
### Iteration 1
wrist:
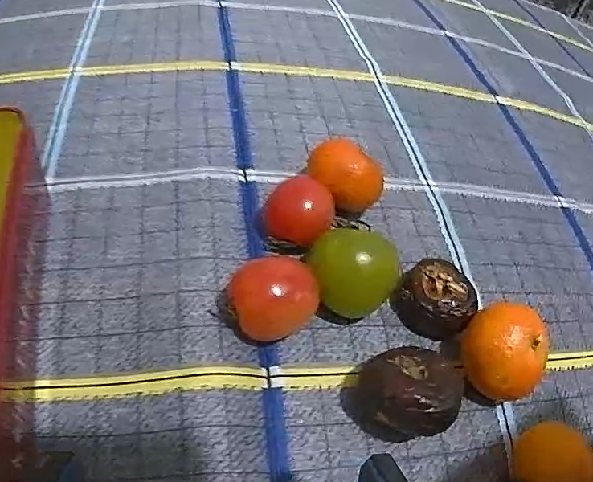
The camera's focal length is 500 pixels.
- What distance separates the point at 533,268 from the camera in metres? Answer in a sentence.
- It's about 0.253 m away.
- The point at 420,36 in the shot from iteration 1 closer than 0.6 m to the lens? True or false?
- True.

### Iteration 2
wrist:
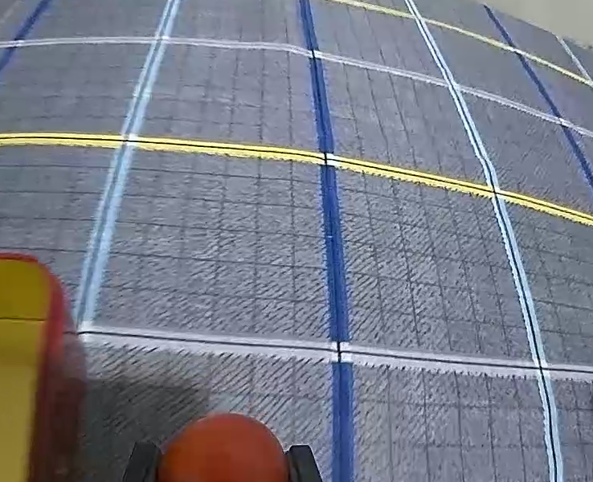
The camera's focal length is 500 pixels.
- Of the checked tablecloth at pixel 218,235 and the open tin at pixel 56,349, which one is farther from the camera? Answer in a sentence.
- It would be the checked tablecloth.
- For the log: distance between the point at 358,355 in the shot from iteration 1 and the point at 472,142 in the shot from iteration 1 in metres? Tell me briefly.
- Straight line: 0.189 m.
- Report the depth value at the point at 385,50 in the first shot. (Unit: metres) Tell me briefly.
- Estimated at 0.375 m.
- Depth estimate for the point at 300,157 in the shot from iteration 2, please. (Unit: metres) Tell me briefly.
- Maybe 0.256 m.
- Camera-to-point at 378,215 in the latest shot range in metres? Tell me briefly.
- Around 0.243 m.
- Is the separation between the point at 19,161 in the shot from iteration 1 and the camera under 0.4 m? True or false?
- True.
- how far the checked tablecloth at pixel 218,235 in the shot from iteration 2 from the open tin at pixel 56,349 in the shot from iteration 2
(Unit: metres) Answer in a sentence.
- It's about 0.101 m.
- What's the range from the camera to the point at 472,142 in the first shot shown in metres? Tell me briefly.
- Around 0.315 m.
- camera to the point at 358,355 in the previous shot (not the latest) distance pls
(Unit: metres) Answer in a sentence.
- I'd estimate 0.197 m.
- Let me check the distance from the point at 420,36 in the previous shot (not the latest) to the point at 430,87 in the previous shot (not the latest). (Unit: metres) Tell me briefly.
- 0.092 m or so.
